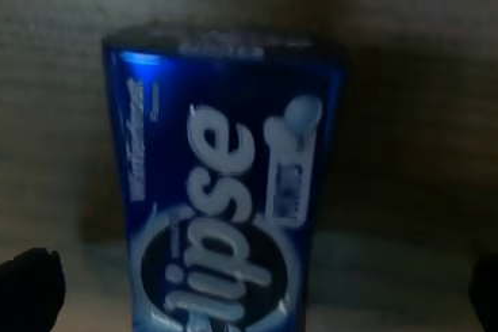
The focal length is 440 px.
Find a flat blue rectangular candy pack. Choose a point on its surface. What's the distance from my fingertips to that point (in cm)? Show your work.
Where the fingertips would meet: pixel (272, 254), depth ≈ 9.9 cm
Flat blue rectangular candy pack: pixel (222, 182), depth ≈ 7.1 cm
Forward = object depth - fingertip depth = 7.1 - 9.9 = -2.8 cm
Right of the fingertips ≈ -0.8 cm
Down from the fingertips ≈ -2.0 cm
Straight-line distance = sqrt(forward^2 + right^2 + down^2) = sqrt((-2.8)^2 + (-0.8)^2 + (-2.0)^2) = 3.5 cm
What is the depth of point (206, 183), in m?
0.07
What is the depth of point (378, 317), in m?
0.11
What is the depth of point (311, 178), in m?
0.07
